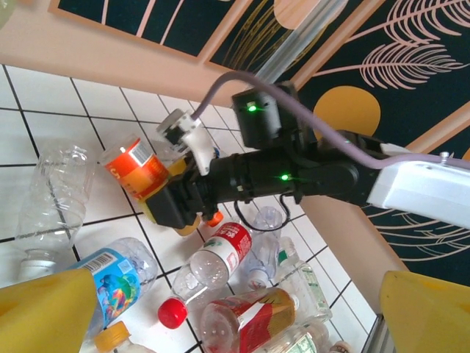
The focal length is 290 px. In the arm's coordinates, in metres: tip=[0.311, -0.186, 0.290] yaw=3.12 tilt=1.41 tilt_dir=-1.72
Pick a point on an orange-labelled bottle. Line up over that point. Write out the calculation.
Orange-labelled bottle: at (137, 168)
Where the gripper would land: below the image
Offset right in the image ≈ -0.019 m
Offset up in the image ≈ 0.229 m
Image right, in the arm's axes = (cos(yaw), sin(yaw)) = (cos(3.12), sin(3.12)) = (-1.000, 0.022)
Image up, in the arm's axes = (-sin(yaw), cos(yaw)) = (-0.022, -1.000)
Move = offset right · image right + offset up · image up = -0.019 · (-1.000, 0.022) + 0.229 · (-0.022, -1.000) = (0.014, -0.229) m
Goal = tip + move = (0.311, -0.186) + (0.014, -0.229) = (0.325, -0.415) m
Distance to move = √(0.014² + (-0.229)²) = 0.229 m
Lined up before moving (within 0.02 m)? 0.229 ≥ 0.02, so no
